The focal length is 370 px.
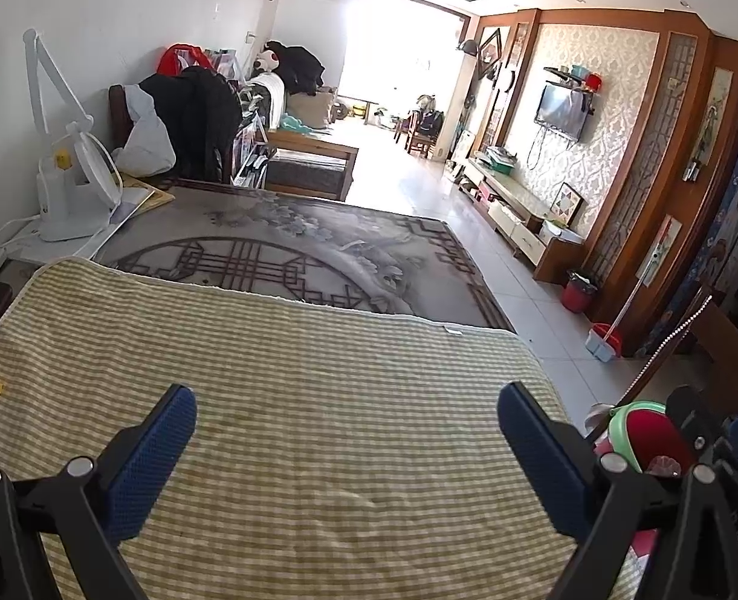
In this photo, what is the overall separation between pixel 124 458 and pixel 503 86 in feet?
15.831

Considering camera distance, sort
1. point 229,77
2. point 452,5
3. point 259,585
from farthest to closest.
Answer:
point 452,5 > point 229,77 > point 259,585

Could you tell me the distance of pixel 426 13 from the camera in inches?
160.96

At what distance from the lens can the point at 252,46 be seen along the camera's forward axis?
90.99 inches

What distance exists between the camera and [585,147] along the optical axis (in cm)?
260.5

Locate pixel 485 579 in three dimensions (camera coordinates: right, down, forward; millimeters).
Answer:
(110, 257, 257)

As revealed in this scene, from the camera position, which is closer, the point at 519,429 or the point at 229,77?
the point at 519,429

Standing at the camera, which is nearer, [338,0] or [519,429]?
[519,429]

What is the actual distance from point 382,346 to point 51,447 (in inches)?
16.17

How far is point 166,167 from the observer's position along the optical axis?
0.717 metres

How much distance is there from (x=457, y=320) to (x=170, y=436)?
531mm

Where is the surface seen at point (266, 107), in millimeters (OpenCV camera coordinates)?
(-580, -1107, 1881)

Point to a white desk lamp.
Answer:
(67,198)

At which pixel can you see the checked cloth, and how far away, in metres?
(326, 446), 0.346 metres

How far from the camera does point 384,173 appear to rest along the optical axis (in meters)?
3.763

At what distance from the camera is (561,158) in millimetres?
2925

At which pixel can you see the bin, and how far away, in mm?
(647, 439), 457 mm

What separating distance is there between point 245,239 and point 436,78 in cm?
516.1

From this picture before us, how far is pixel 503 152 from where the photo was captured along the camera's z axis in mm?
3747

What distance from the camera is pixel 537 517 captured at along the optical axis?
0.320 m
